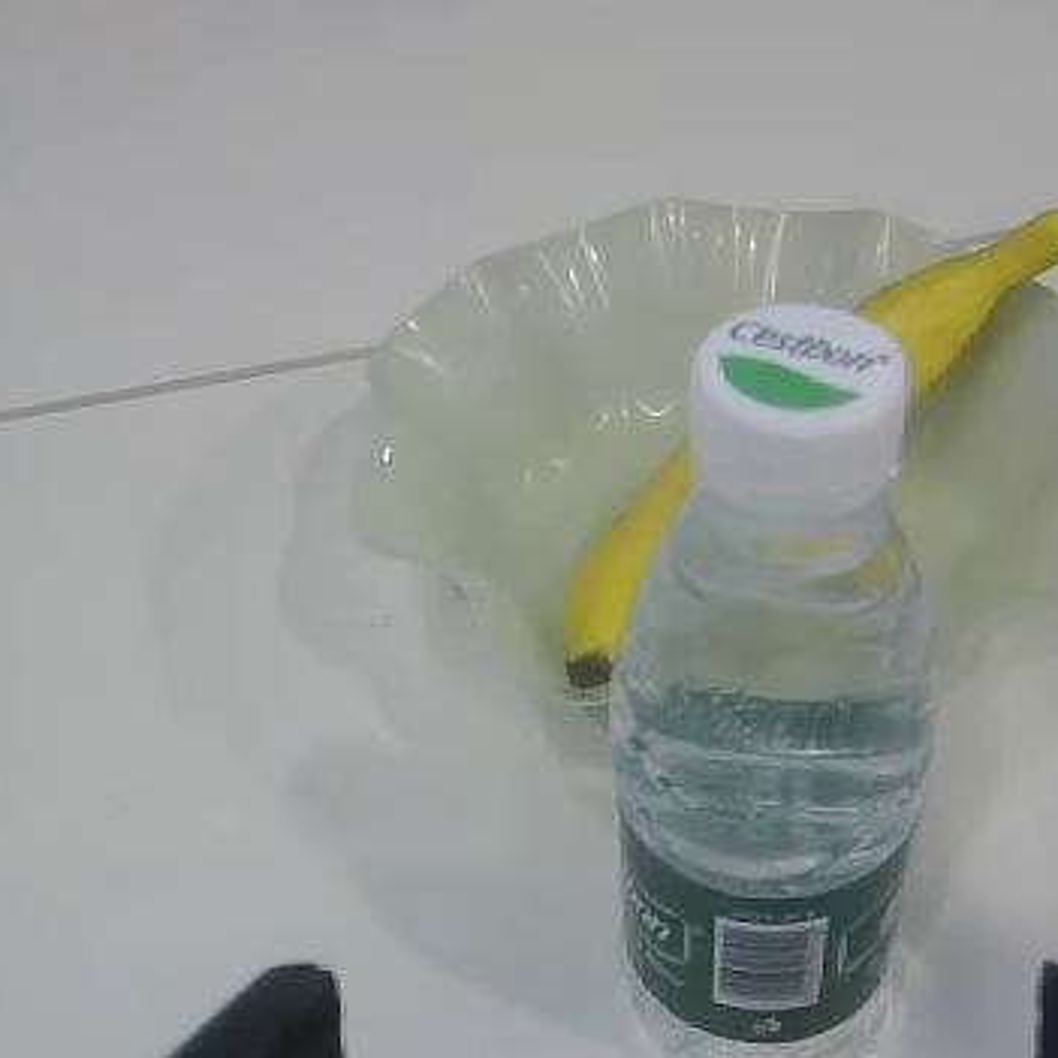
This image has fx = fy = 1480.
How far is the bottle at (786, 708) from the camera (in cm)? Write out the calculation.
True span ~ 5.5 cm
Endpoints: (613, 708), (929, 708)
Apparent span = 929 - 613 = 316 px
Depth = focal length * true span / apparent span = 1480 * 5.5 / 316 = 25.8 cm
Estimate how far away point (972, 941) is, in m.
0.35
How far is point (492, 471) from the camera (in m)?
0.44
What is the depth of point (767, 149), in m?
0.61
